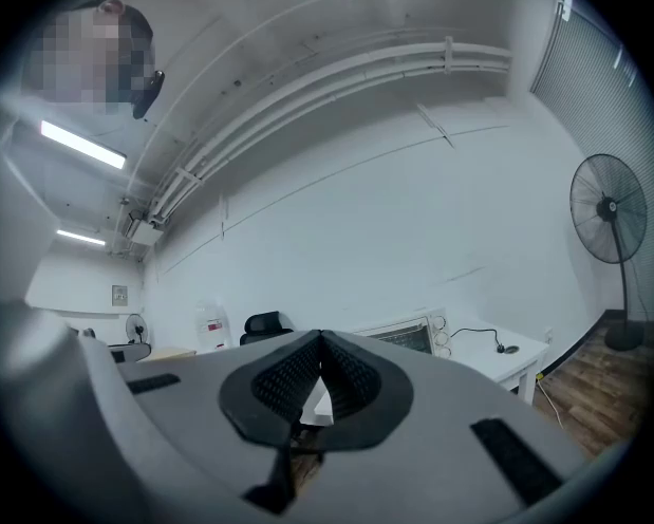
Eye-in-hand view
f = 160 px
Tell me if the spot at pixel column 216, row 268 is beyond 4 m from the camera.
no

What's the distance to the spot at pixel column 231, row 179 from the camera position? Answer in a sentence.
The picture puts the spot at pixel column 231, row 179 at a depth of 1.80 m.

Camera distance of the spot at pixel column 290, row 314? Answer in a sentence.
The scene depth at the spot at pixel column 290, row 314 is 1.23 m.

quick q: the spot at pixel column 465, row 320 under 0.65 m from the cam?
no

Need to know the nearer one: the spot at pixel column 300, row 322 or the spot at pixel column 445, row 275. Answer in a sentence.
Of the spot at pixel column 300, row 322 and the spot at pixel column 445, row 275, the camera is closer to the spot at pixel column 445, row 275.

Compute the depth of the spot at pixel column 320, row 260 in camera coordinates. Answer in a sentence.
The distance between the lens and the spot at pixel column 320, row 260 is 1.20 m.

